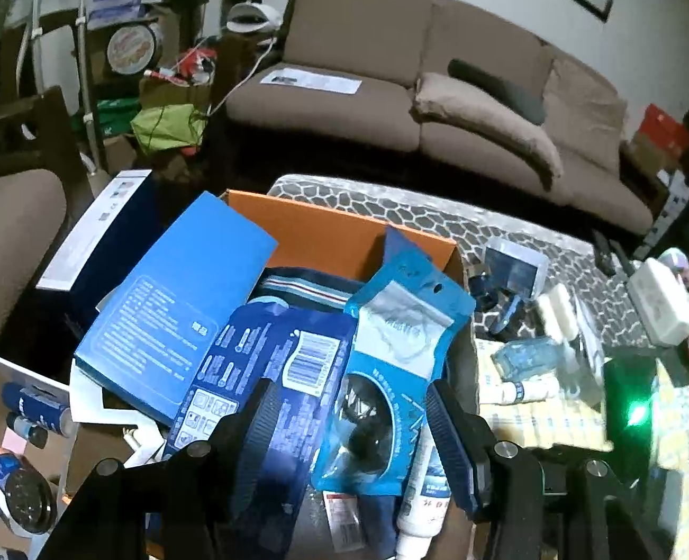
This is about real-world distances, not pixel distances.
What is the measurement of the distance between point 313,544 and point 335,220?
262 millimetres

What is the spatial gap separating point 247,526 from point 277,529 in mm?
14

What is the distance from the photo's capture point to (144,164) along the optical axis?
3.391 ft

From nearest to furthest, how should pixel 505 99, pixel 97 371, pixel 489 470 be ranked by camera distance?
pixel 489 470 < pixel 97 371 < pixel 505 99

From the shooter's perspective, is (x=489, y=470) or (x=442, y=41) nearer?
(x=489, y=470)

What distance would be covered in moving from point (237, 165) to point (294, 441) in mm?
1085

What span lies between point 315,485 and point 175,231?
0.184 m

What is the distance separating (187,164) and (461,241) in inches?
40.66

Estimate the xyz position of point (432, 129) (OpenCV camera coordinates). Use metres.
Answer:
(0.264, -0.465, 0.904)

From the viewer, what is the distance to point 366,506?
0.514 ft

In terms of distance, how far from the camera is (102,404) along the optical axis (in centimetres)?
14.4

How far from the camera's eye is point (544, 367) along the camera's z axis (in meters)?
0.324

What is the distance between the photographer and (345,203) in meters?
0.487

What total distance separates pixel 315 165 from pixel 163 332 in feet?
3.108

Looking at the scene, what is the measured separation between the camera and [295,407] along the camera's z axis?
5.88 inches

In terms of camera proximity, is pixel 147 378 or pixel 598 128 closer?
pixel 147 378

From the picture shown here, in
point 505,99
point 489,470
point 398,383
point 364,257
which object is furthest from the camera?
point 505,99

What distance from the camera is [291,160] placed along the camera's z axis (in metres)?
1.014

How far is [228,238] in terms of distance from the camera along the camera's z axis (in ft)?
0.752

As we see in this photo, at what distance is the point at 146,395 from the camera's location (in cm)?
14.4

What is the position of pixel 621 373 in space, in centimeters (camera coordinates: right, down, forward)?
(12.7, 4.0, 10.5)

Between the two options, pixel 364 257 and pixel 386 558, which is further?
pixel 364 257

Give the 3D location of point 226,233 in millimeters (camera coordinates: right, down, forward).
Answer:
(-87, -35, 229)
